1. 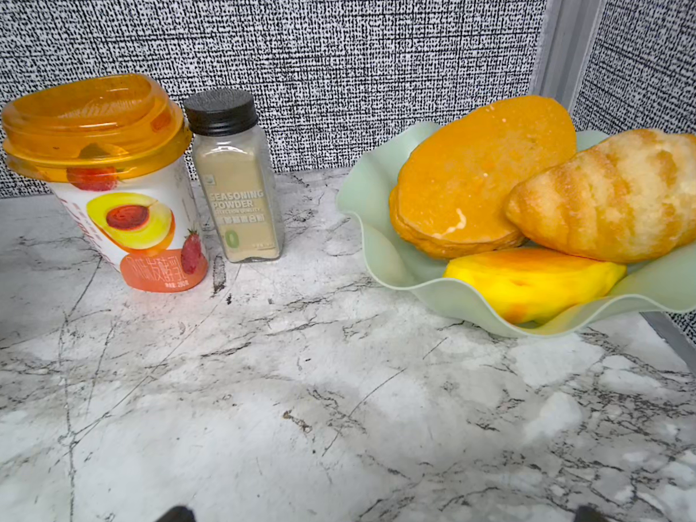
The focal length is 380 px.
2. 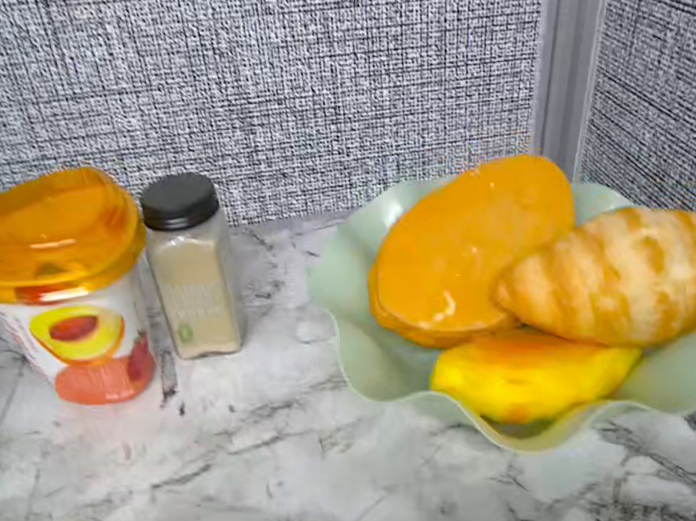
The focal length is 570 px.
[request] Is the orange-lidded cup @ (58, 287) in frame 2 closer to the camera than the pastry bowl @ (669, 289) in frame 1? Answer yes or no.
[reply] no
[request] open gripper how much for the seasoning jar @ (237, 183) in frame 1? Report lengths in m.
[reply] 0.047 m
